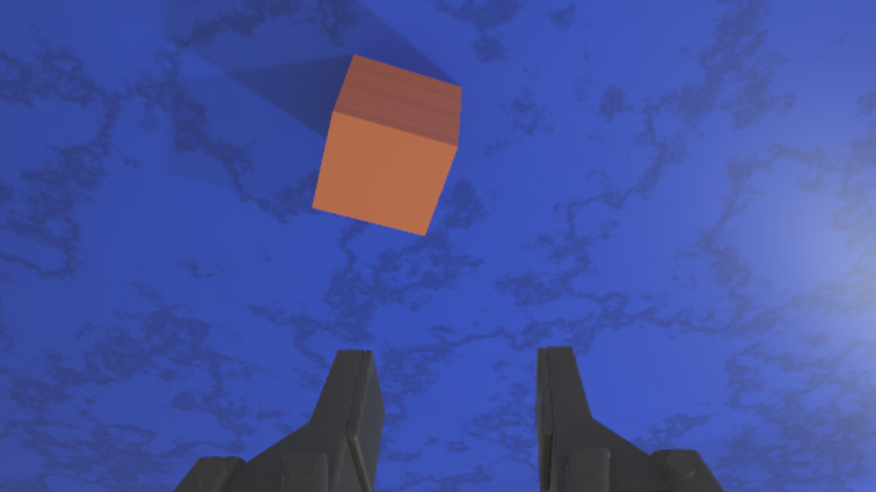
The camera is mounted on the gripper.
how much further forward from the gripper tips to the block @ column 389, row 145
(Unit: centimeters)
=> Looks like 11.2 cm.
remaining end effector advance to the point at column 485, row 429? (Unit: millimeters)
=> About 160 mm.
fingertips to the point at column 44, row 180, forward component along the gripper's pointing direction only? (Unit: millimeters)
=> About 157 mm along the axis.
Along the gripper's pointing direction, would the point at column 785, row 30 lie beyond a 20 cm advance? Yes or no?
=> no
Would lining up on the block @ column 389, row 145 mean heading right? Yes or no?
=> no
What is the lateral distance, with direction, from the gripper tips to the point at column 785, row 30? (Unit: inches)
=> 4.8 in to the right.
